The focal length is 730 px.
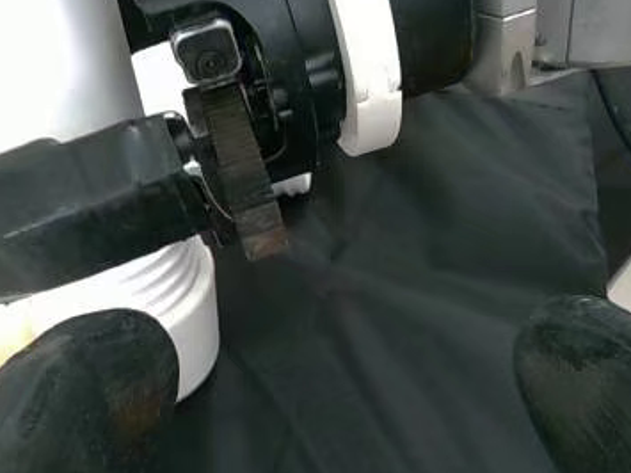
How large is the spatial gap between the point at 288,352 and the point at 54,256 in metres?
0.119

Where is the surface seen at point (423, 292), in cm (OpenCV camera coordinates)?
(3.9, 2.0, 26.4)

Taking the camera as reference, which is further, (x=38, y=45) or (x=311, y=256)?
(x=311, y=256)

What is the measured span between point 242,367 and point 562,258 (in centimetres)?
13.1

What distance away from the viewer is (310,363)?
0.777ft

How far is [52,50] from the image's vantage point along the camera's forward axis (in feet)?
0.464

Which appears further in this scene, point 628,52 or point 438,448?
point 438,448

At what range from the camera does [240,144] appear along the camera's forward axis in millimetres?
138

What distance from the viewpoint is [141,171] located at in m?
0.135

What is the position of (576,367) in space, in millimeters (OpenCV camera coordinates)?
(31, 16, 86)

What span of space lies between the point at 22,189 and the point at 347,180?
197mm

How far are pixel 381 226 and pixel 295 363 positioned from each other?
0.080m

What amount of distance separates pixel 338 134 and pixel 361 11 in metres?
0.026

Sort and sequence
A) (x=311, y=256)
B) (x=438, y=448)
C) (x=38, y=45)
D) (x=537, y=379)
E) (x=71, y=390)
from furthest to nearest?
(x=311, y=256)
(x=438, y=448)
(x=38, y=45)
(x=537, y=379)
(x=71, y=390)

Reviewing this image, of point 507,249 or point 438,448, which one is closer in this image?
point 438,448

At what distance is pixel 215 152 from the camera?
138 mm

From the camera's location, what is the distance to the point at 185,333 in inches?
8.18

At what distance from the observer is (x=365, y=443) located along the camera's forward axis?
0.702 ft

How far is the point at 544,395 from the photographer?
0.308 ft

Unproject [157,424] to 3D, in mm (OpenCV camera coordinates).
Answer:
(-22, 25, 95)

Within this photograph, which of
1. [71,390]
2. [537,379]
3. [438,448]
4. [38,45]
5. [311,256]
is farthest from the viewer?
[311,256]

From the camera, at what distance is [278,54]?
140 mm
